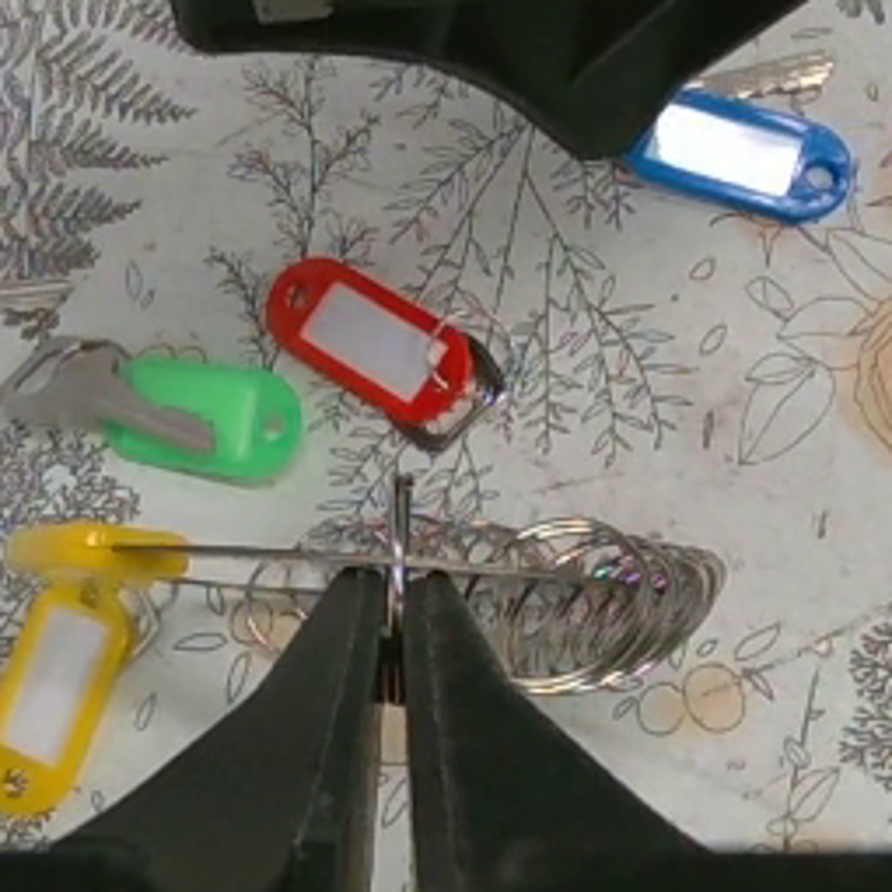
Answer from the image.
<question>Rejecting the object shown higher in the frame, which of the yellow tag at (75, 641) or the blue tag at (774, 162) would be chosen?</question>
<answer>The yellow tag.</answer>
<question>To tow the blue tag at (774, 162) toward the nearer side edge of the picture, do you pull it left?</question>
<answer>No.</answer>
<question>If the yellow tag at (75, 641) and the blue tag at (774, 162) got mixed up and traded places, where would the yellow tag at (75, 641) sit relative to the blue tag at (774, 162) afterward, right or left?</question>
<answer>Right.</answer>
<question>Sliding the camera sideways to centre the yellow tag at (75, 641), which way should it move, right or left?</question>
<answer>Left.</answer>
